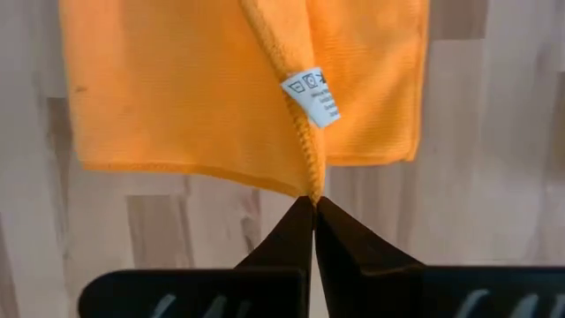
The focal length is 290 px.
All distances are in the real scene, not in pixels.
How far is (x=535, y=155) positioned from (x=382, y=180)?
0.094 m

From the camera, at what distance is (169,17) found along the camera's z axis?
155mm

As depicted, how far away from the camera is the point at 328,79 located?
0.528 feet

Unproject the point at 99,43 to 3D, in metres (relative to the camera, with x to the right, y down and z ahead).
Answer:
(-0.106, -0.065, 0.158)

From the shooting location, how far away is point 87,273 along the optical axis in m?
0.195

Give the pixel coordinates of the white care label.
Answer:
[313, 95]

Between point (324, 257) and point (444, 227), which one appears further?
point (444, 227)

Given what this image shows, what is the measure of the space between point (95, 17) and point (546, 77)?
258mm

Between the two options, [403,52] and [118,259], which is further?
[118,259]

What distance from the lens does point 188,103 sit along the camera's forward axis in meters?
0.162

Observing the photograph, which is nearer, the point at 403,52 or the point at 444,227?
the point at 403,52

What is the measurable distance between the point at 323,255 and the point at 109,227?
0.167 m

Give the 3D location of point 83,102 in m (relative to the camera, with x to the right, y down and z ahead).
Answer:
(-0.118, -0.033, 0.162)

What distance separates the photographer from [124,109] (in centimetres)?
16.4

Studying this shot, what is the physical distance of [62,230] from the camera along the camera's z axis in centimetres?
19.0

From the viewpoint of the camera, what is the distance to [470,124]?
0.562ft

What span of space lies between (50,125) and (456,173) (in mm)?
256

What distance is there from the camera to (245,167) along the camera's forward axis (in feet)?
0.528
